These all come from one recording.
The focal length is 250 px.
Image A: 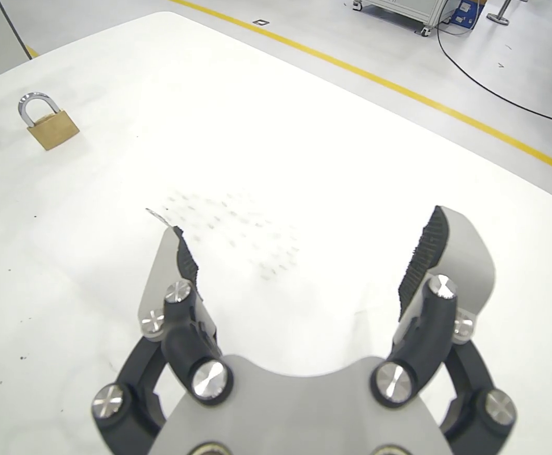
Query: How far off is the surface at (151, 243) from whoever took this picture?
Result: 237mm
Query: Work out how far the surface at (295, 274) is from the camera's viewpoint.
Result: 220mm
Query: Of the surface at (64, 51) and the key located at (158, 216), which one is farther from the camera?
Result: the surface at (64, 51)
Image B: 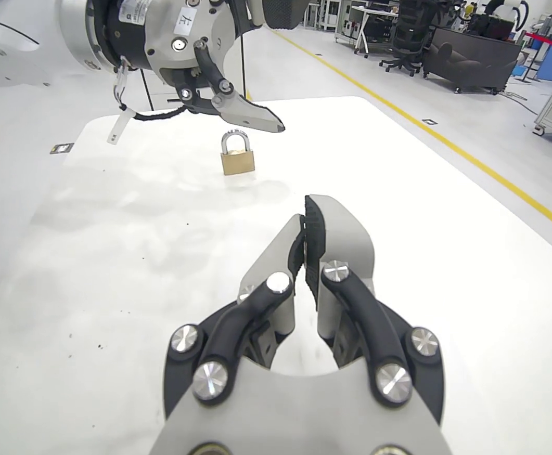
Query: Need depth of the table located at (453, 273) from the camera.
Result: 236mm
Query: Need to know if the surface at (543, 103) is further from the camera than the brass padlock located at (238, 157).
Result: yes
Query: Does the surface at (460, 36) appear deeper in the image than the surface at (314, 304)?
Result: yes
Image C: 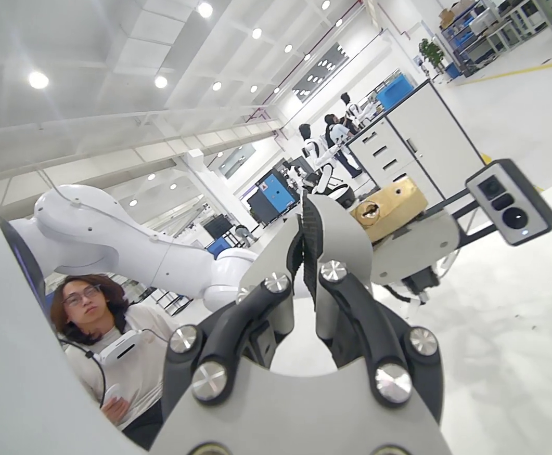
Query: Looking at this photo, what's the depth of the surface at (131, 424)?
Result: 859mm
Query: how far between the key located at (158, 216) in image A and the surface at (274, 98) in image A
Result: 241mm
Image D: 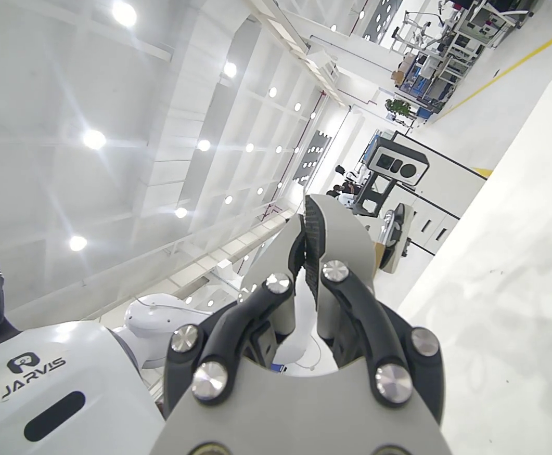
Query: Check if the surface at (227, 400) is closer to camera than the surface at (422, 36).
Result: yes
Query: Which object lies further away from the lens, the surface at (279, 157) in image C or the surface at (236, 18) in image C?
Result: the surface at (279, 157) in image C
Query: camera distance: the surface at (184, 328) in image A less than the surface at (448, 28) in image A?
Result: yes
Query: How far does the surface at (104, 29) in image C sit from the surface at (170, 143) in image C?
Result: 2471mm
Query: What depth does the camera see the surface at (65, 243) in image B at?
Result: 278mm
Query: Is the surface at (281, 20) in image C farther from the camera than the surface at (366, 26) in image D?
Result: no
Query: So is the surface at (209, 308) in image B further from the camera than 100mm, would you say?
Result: yes
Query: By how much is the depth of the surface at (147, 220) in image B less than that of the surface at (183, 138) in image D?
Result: 3990mm
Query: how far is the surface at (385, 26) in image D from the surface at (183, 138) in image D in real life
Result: 6197mm
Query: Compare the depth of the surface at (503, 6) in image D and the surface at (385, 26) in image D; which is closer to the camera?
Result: the surface at (503, 6) in image D
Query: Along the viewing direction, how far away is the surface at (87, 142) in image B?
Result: 445mm
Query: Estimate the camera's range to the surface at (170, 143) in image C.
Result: 5495mm
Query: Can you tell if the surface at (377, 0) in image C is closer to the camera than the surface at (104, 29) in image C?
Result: no
